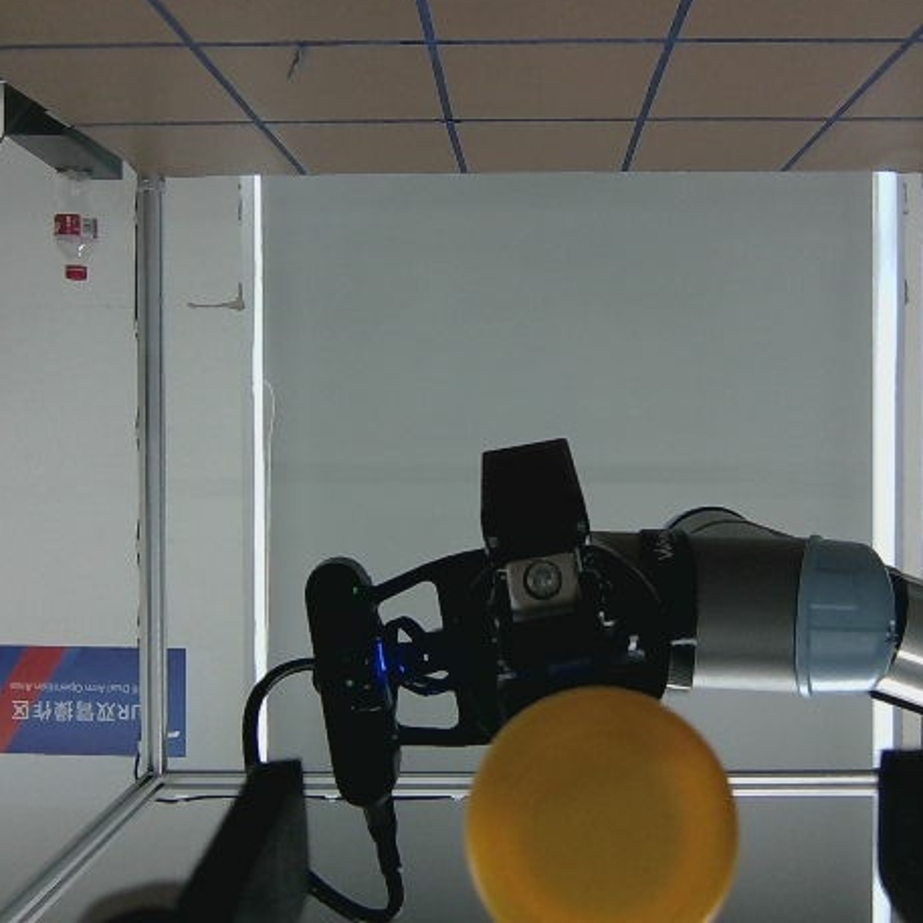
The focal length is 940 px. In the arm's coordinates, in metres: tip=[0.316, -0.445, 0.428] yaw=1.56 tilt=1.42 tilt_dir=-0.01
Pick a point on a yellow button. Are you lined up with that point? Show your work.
Yellow button: at (600, 806)
Spot straight below the gripper: above the picture
Gap right in the picture ≈ 0.001 m
Gap up in the picture ≈ 0.026 m, ignoring height (the point only appears below the landing spot because of the viewpoint)
Picture right, in the arm's axes = (cos(yaw), sin(yaw)) = (cos(1.56), sin(1.56)) = (0.011, 1.000)
Picture up, in the arm's axes = (-sin(yaw), cos(yaw)) = (-1.000, 0.011)
Move = gap right × picture right + gap up × picture up = 0.001 × (0.011, 1.000) + 0.026 × (-1.000, 0.011) = (-0.026, 0.001) m
New position = tip + move = (0.316, -0.445) + (-0.026, 0.001) = (0.290, -0.444) m
Distance to move = √((-0.026)² + 0.001²) = 0.026 m
Lined up (within 0.02 m)? 0.026 ≥ 0.02, so no
